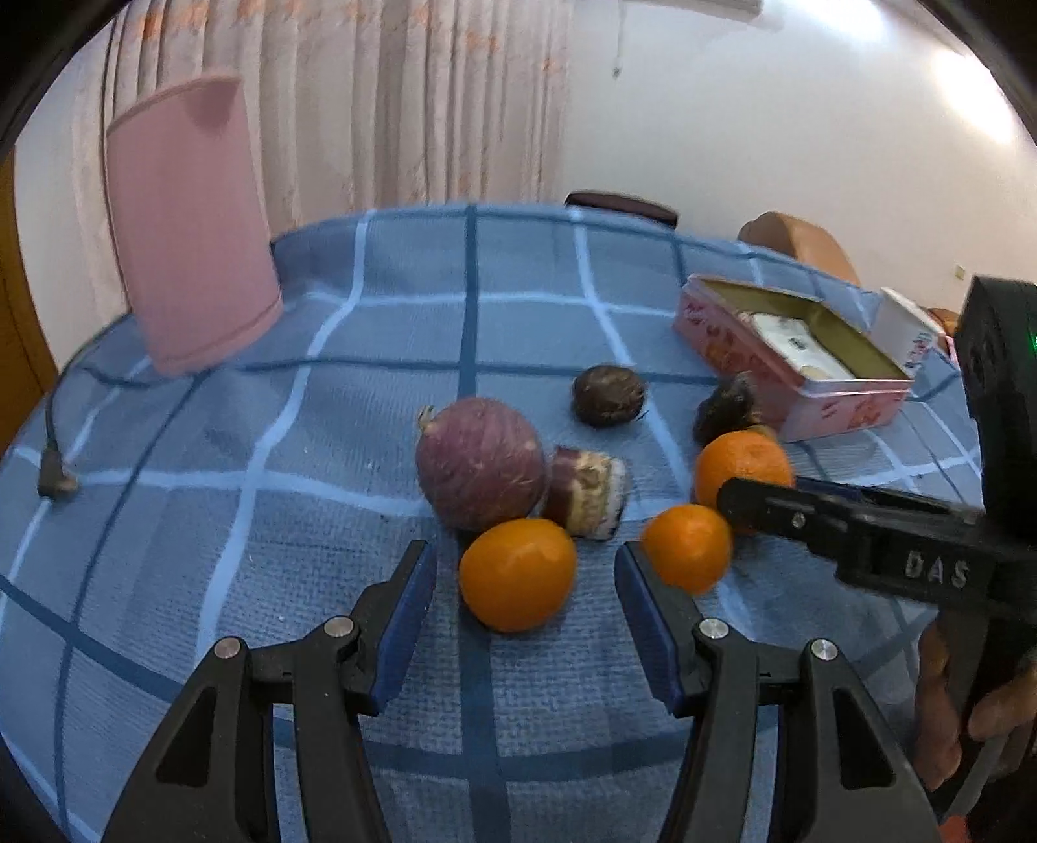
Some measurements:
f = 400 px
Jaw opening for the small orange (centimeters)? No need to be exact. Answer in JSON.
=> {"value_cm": 4}
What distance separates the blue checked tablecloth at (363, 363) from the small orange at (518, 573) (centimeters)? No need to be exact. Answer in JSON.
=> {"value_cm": 18}
